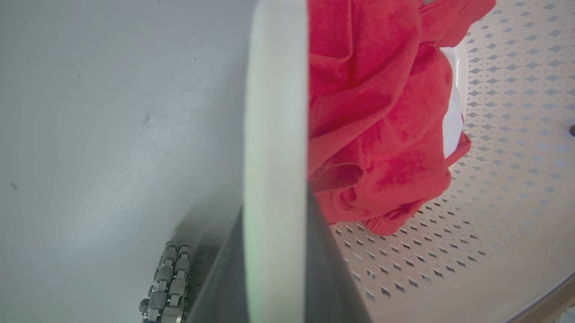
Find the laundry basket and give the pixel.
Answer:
(494,179)

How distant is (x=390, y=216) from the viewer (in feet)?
0.700
